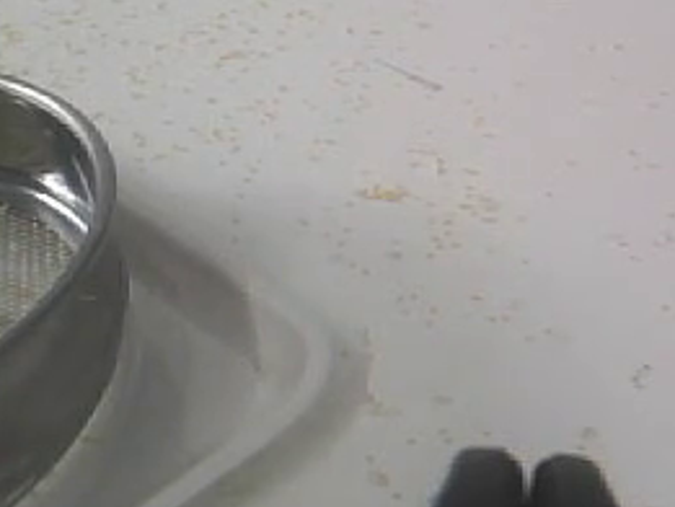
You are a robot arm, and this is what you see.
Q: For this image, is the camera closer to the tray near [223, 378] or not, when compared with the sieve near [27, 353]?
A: no
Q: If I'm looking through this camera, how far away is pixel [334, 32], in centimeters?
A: approx. 50.8 cm
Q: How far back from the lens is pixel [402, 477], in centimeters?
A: approx. 32.1 cm
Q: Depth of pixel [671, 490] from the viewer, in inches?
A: approx. 12.0 in
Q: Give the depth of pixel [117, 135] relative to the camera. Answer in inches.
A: approx. 18.4 in
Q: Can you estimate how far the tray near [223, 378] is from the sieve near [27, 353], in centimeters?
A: approx. 6.3 cm
